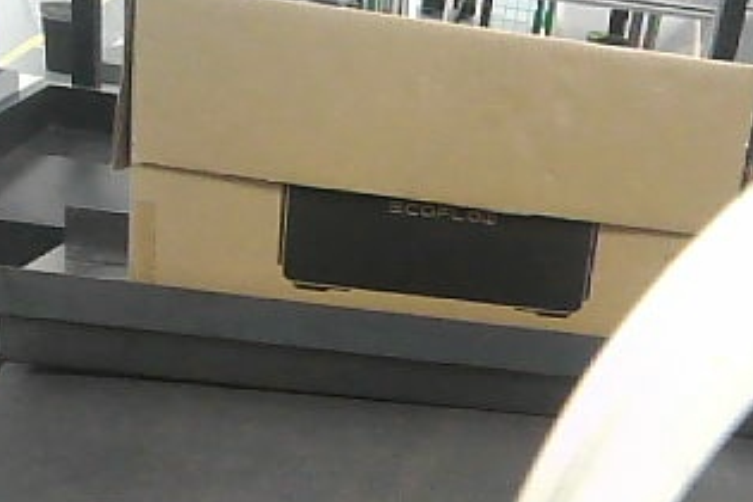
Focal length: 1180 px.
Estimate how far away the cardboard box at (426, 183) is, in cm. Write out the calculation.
True size ~ 21.1 cm
Edges: (408, 311), (449, 25)
Size in the image = sqrt((449 - 408)**2 + (311 - 25)**2) = 289 px
Distance from the camera = focal length * true size / size in the image = 1180 * 21.1 / 289 = 86.2 cm
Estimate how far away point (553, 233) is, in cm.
90.1
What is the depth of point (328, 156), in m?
0.86
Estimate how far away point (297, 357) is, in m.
0.91
